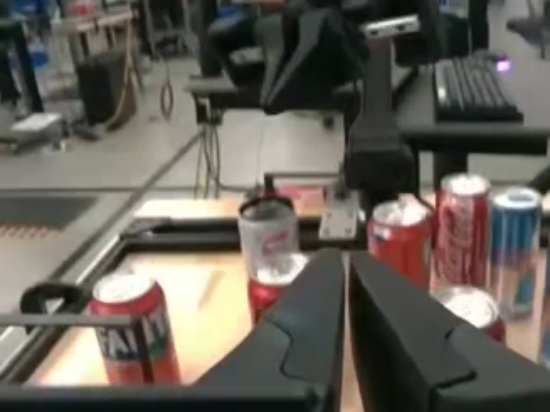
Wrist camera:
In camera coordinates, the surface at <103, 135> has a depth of four hundred fifty-five centimetres.
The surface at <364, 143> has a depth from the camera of sixty-six centimetres.
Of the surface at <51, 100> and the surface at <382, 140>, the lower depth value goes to the surface at <382, 140>.
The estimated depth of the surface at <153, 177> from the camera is three hundred fifty-seven centimetres.
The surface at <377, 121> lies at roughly sixty-seven centimetres from the camera.
